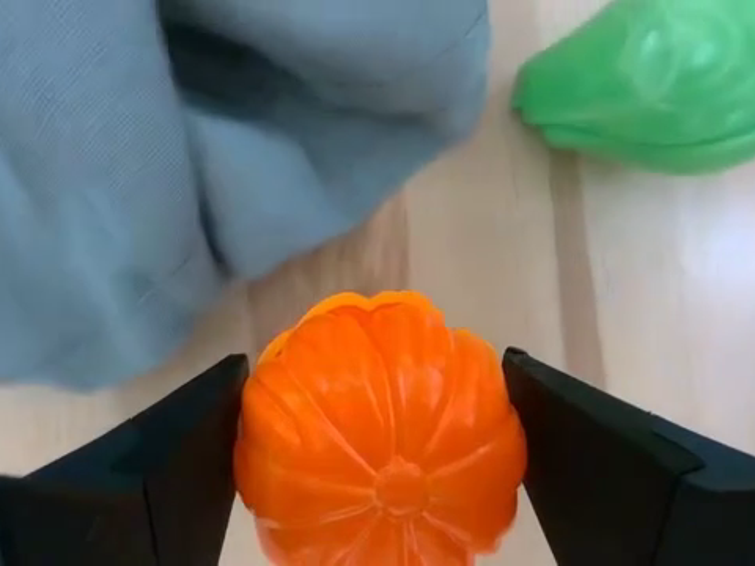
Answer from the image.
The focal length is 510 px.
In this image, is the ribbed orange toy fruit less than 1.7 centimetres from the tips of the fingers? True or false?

false

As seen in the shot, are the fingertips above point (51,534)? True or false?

True.

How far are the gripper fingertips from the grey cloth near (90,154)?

The fingertips are 7 centimetres from the grey cloth.

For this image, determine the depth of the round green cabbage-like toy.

Its depth is about 11 centimetres.

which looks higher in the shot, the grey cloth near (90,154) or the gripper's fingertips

The grey cloth near (90,154) is higher in the shot.

